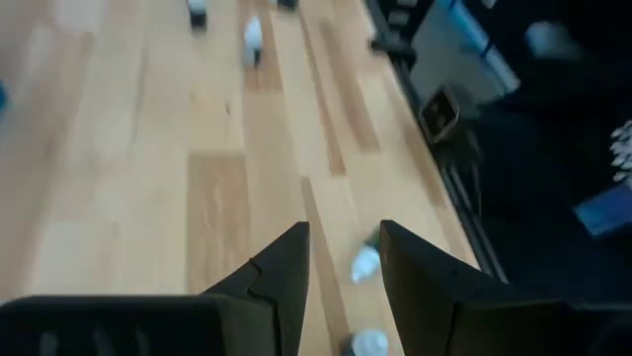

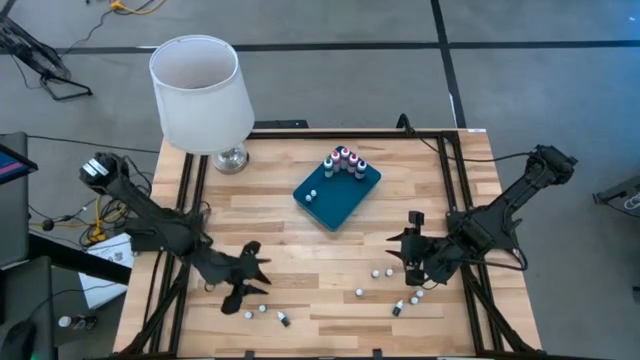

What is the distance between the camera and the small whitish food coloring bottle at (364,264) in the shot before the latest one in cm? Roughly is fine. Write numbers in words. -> Twenty-three centimetres
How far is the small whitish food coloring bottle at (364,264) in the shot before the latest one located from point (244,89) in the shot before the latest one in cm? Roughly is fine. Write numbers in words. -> Twenty centimetres
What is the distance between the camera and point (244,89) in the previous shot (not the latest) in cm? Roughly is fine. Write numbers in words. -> Thirty-one centimetres
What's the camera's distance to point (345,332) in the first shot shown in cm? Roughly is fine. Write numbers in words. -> Twenty-two centimetres
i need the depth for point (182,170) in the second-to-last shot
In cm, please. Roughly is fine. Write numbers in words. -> Twenty-five centimetres
